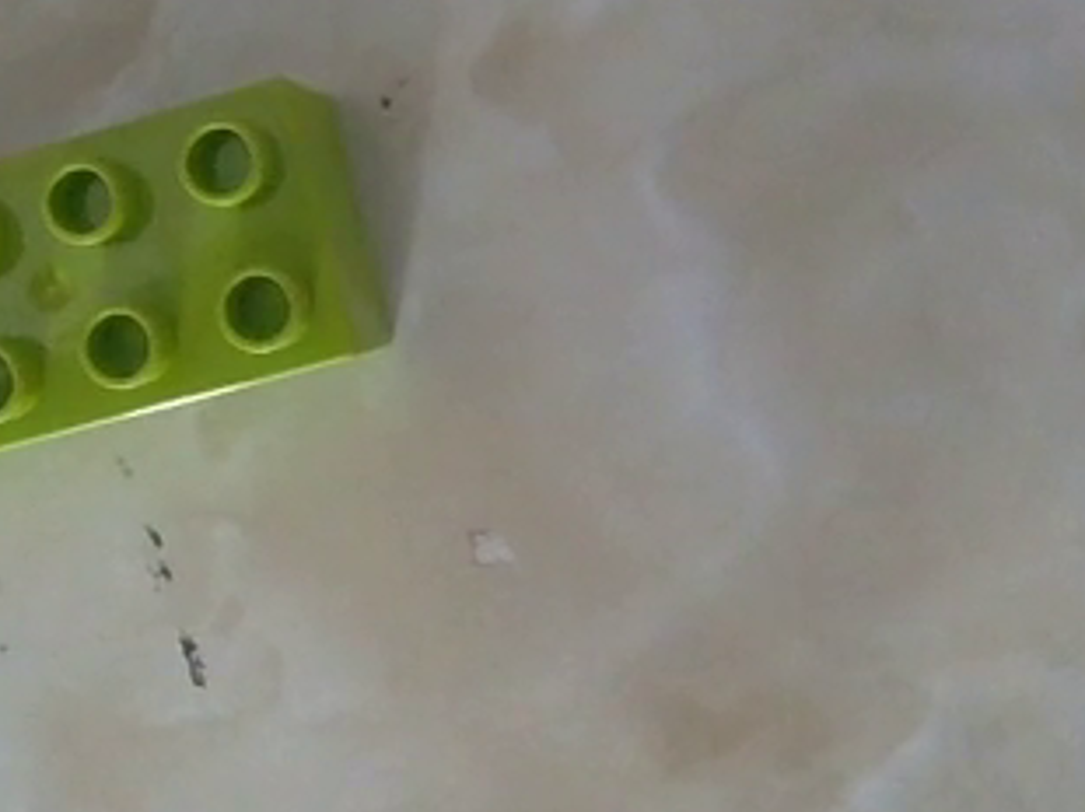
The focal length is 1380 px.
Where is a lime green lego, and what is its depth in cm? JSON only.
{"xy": [173, 257], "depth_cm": 14.9}
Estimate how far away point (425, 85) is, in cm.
16.6
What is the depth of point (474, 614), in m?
0.167
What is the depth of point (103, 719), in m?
0.173
